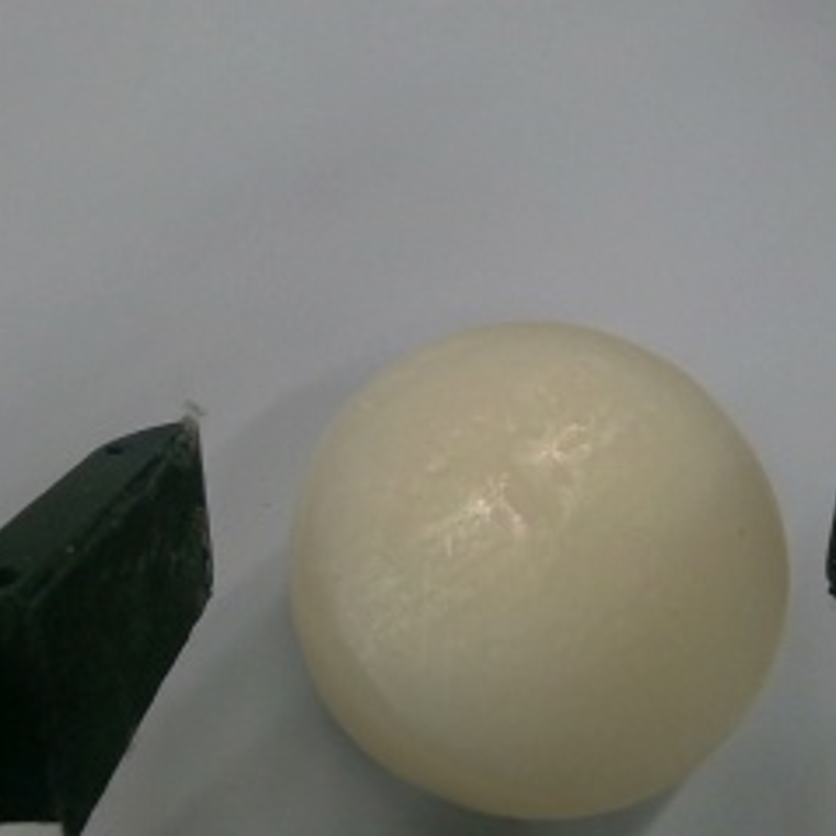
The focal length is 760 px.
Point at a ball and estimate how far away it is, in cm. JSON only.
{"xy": [540, 540], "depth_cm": 9.4}
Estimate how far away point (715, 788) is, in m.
0.116
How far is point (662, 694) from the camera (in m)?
0.089
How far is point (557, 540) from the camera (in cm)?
9.4
